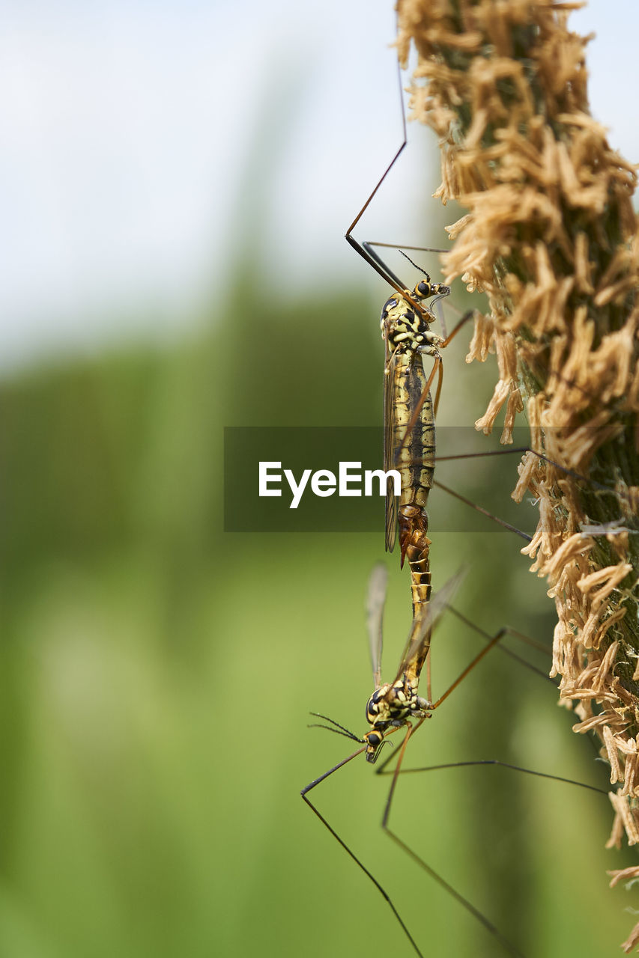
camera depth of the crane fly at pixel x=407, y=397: 57 mm
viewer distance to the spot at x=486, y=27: 31 mm
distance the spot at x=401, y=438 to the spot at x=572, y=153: 27 mm
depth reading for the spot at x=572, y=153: 31 mm
